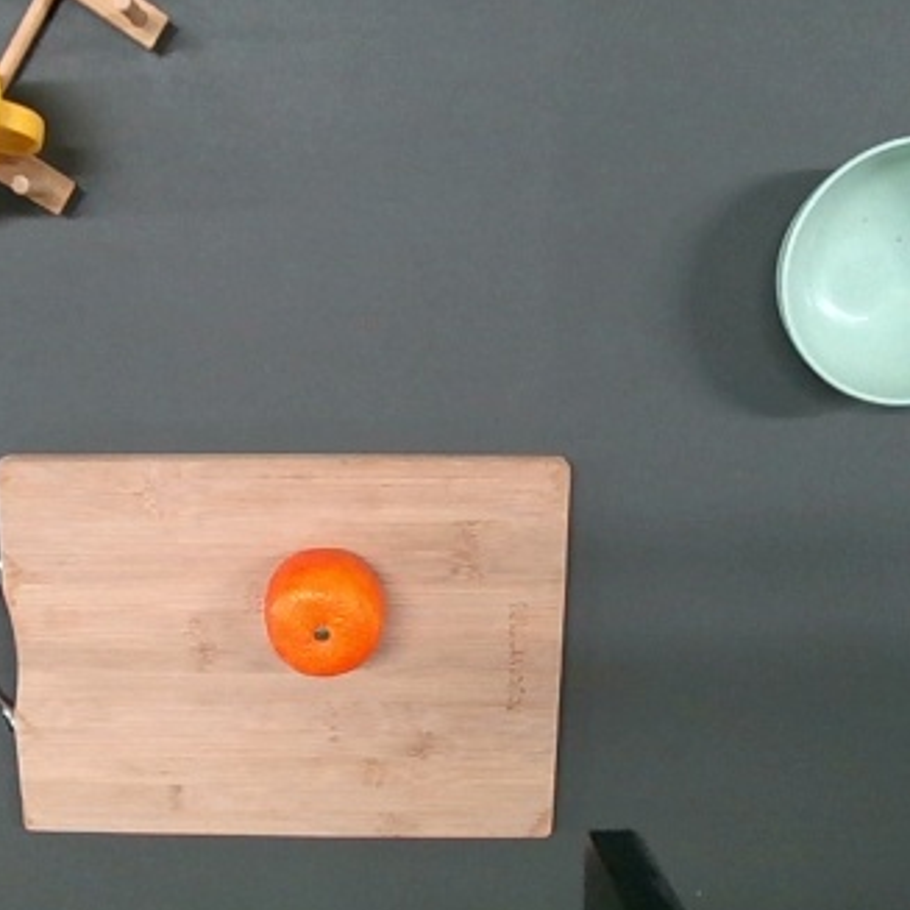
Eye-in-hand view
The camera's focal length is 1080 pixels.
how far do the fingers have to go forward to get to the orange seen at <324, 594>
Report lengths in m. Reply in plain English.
The forward distance from the fingertips along the approach axis to the orange seen at <324, 594> is 0.409 metres.
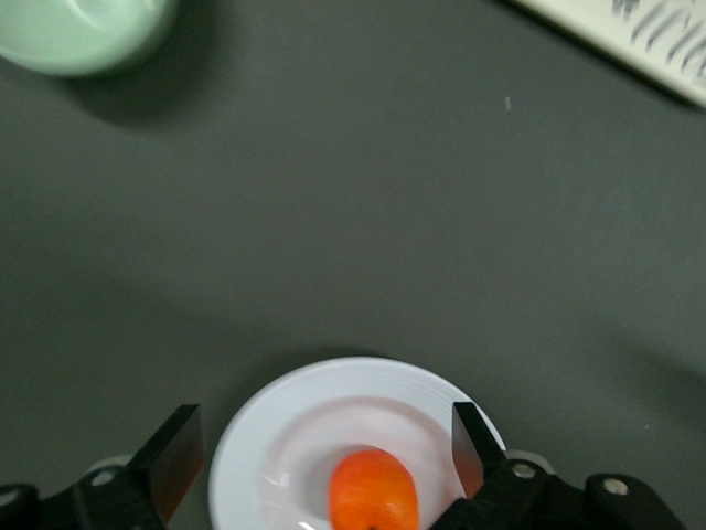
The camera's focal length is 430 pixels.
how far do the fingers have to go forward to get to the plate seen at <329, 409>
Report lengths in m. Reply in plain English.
The forward distance from the fingertips along the approach axis to the plate seen at <329, 409> is 0.144 metres.
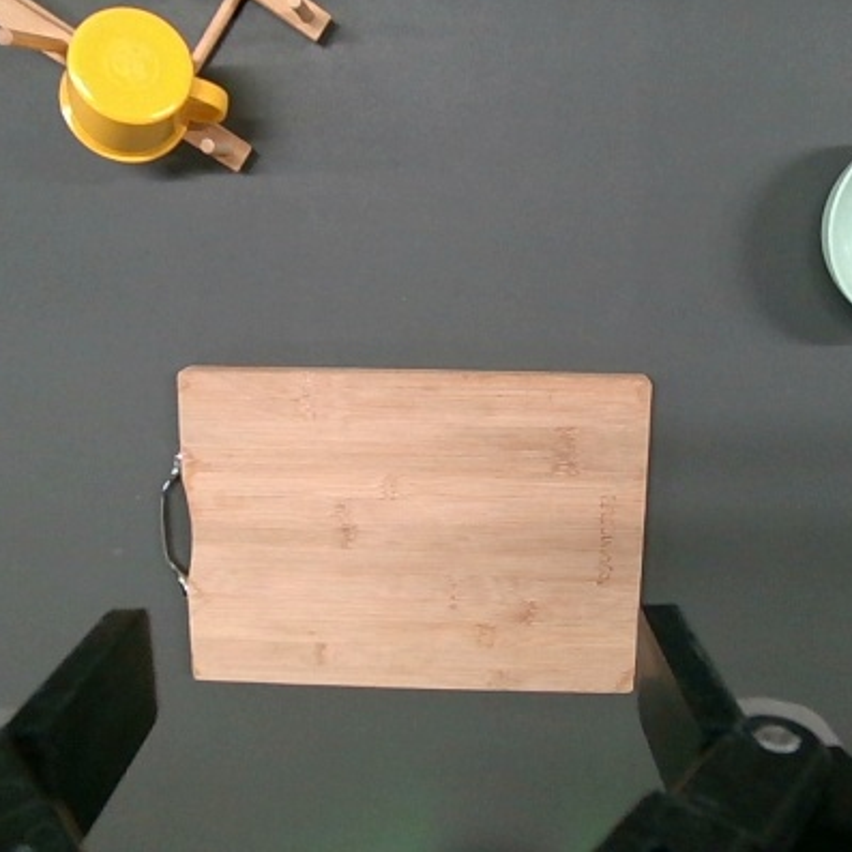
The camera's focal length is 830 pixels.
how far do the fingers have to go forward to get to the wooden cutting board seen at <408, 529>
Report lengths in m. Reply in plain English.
The forward distance from the fingertips along the approach axis to the wooden cutting board seen at <408, 529> is 0.425 metres.
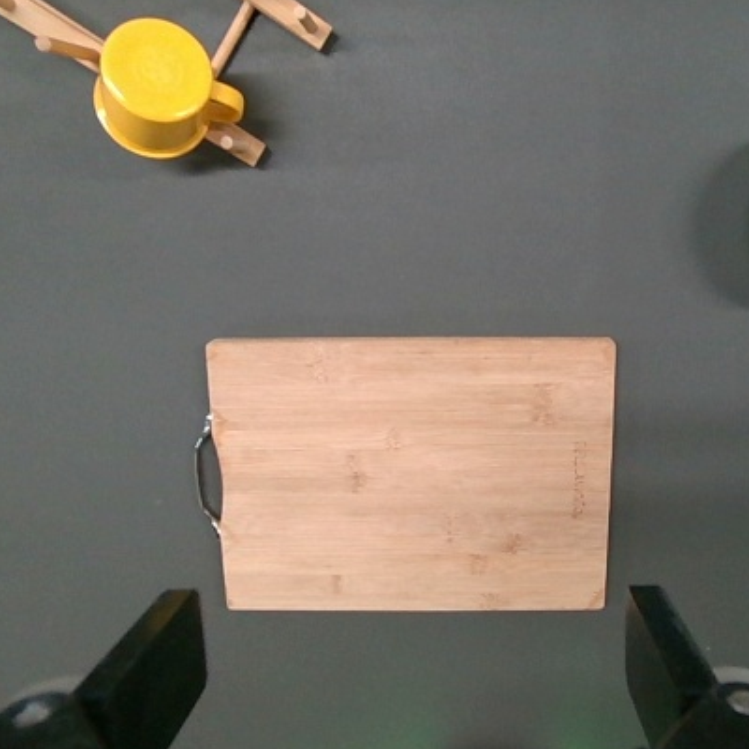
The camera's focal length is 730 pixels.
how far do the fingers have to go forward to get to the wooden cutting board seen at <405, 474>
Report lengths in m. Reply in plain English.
The forward distance from the fingertips along the approach axis to the wooden cutting board seen at <405, 474> is 0.437 metres.
